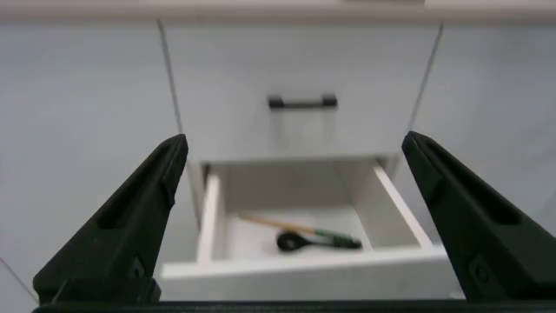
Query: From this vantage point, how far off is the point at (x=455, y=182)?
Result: Around 9.9 centimeters.
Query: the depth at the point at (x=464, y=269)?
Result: 9.1 centimeters.
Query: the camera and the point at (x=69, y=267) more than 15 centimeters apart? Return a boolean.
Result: false
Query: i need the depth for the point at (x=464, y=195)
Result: It's roughly 9.3 centimeters from the lens.
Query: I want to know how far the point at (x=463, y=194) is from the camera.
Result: 9.3 centimeters or so.
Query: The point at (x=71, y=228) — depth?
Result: I'd say 50.7 centimeters.
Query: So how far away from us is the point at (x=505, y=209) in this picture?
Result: 8.6 centimeters, roughly.
